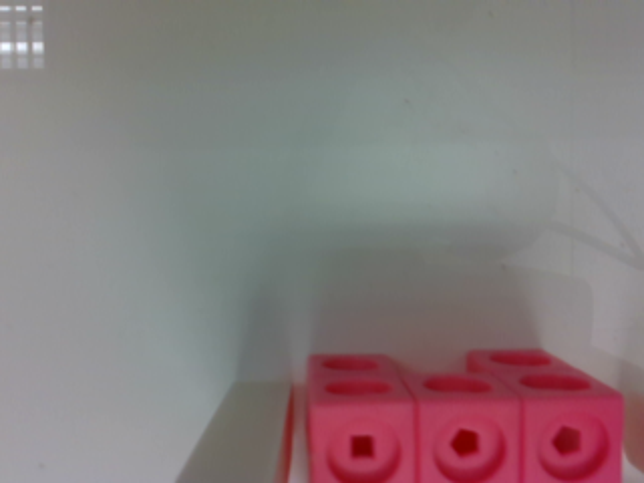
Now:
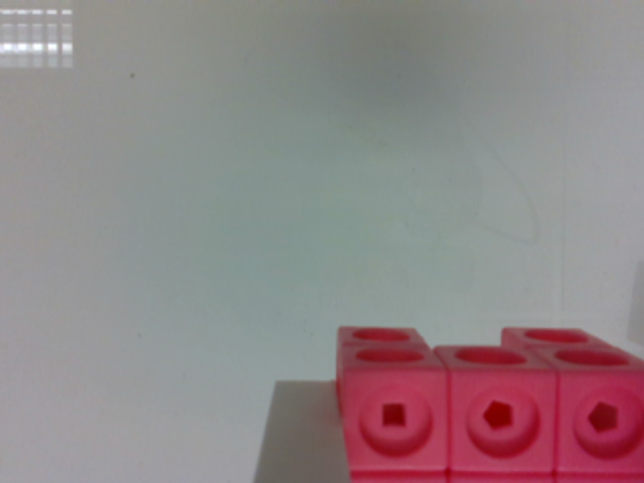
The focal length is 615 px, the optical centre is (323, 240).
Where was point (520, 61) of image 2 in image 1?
out of view
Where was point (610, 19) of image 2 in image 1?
out of view
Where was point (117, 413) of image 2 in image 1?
out of view
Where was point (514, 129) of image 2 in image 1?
out of view
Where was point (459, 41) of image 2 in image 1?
out of view
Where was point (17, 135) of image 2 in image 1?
out of view
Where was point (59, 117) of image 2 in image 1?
out of view
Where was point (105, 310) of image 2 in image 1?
out of view
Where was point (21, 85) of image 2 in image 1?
out of view
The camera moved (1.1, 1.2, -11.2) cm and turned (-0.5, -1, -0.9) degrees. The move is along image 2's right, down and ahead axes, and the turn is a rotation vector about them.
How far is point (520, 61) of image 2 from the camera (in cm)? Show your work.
Same point in image 1: out of view, so can't triangulate
Depth ≈ 25.9 cm
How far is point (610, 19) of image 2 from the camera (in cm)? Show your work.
Same point in image 1: out of view, so can't triangulate
Depth ≈ 25.9 cm
